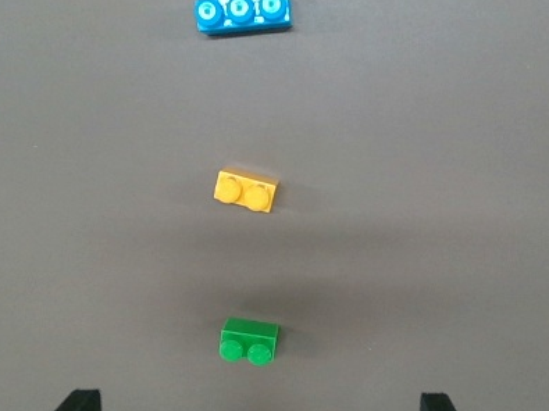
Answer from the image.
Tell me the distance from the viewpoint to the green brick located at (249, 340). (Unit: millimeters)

610 mm

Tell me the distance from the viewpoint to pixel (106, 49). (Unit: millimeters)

594 mm

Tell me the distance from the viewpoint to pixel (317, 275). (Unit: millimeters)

628 mm

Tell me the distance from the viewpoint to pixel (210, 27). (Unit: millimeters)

546 mm

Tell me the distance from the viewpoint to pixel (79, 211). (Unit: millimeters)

637 mm

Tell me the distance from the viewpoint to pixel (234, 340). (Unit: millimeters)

607 mm

